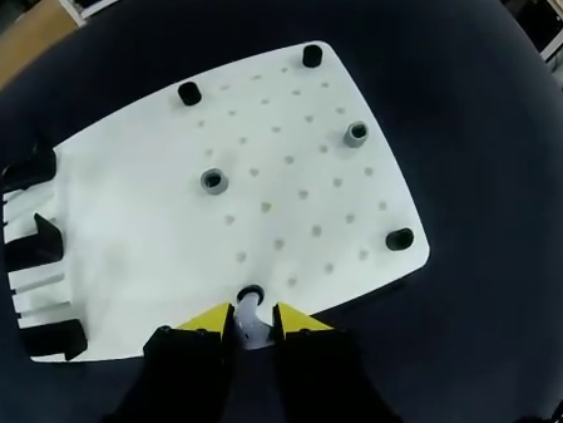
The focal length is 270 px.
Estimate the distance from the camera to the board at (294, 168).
about 14.1cm
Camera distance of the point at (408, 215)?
about 13.7cm
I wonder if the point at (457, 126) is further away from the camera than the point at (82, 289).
yep
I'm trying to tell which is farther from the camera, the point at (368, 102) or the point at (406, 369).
the point at (368, 102)
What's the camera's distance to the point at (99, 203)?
about 13.7cm
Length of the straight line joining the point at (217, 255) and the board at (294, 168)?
about 6.1cm
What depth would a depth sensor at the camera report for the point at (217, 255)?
about 13.3cm
